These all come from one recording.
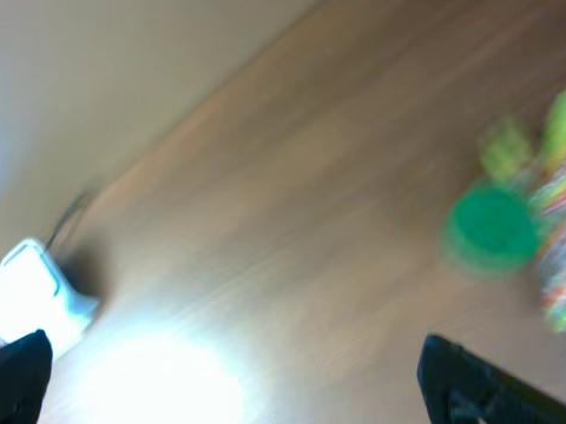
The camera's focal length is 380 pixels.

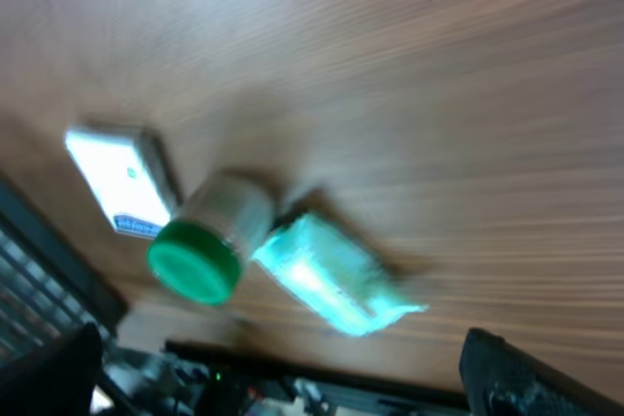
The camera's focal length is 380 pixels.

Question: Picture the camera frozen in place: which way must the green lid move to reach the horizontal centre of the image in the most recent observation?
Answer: right

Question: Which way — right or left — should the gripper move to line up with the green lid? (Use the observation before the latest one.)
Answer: right

